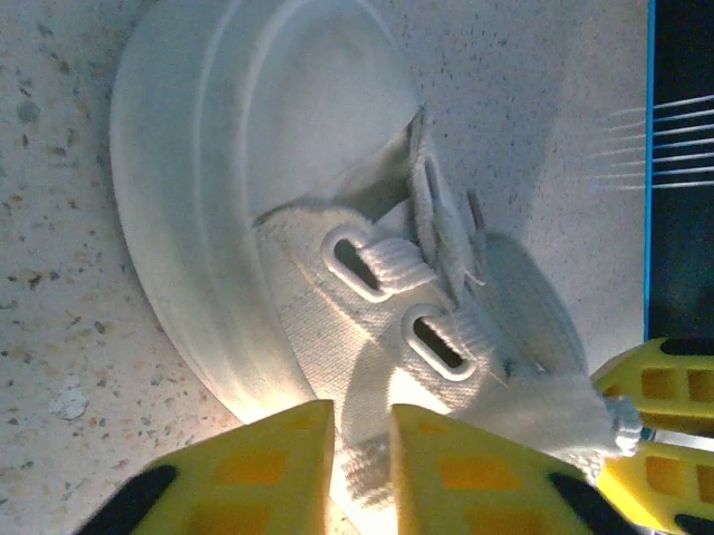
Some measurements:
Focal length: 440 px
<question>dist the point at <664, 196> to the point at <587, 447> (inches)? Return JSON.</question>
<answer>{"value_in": 25.2}</answer>
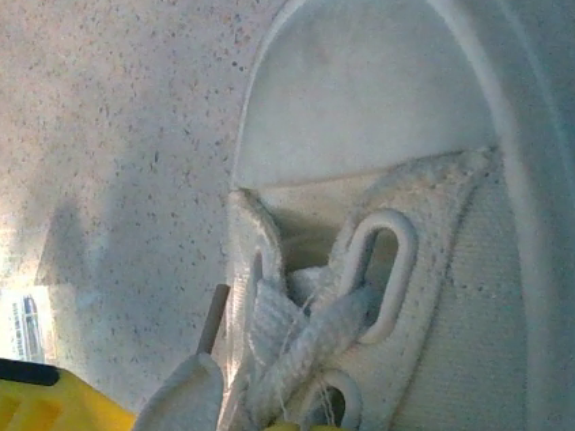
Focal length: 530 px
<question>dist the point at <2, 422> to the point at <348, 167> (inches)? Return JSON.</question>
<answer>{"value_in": 4.6}</answer>
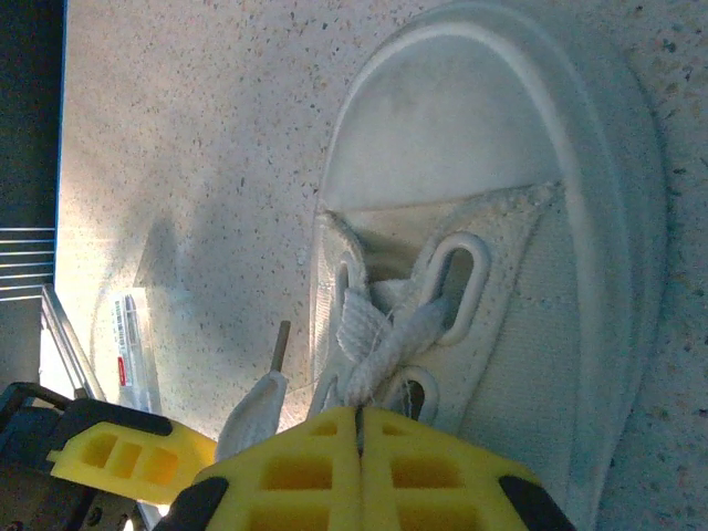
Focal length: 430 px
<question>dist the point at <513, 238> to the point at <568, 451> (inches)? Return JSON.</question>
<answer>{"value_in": 1.7}</answer>
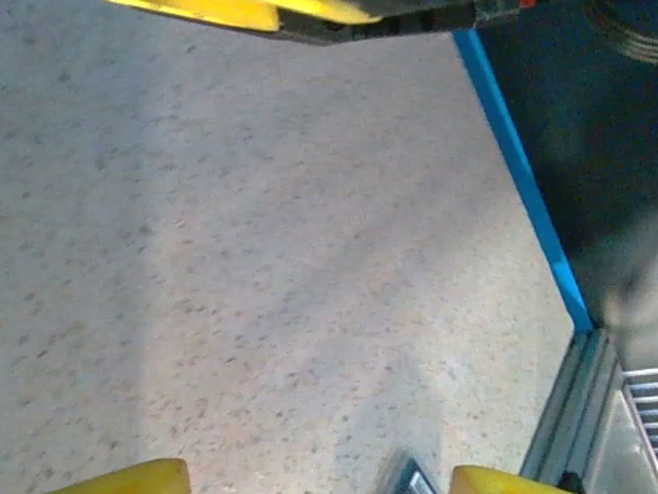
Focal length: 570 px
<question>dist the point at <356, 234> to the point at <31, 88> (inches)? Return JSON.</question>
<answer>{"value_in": 7.6}</answer>
